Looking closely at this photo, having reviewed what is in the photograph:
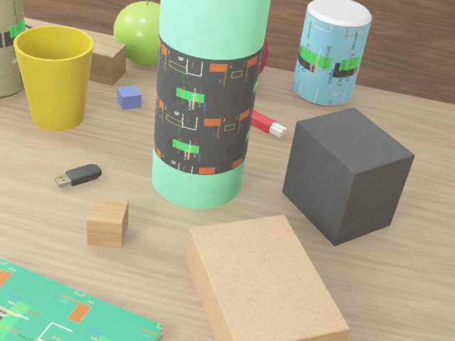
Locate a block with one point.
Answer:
[129, 97]

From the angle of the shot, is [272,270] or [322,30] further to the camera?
[322,30]

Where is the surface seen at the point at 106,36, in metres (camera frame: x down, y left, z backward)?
(-0.177, 0.160, -0.853)

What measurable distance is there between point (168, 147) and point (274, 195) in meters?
0.121

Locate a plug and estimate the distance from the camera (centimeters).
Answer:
[79, 175], 60.3 centimeters

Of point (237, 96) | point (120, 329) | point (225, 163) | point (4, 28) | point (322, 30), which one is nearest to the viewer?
point (120, 329)

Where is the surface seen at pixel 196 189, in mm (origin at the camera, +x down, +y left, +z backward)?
(17, 28, -584)

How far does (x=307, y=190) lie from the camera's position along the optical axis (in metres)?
0.591

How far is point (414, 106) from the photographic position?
0.795 meters

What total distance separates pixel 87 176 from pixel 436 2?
63.8cm

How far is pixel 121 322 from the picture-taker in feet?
1.541

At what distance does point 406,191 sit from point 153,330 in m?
0.315

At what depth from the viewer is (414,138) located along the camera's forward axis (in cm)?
73.5

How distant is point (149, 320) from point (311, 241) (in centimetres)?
17.6

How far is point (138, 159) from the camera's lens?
0.648 m

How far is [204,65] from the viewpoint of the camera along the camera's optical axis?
0.508 m

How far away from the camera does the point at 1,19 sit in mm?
652

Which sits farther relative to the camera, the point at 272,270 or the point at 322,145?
the point at 322,145

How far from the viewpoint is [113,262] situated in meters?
0.533
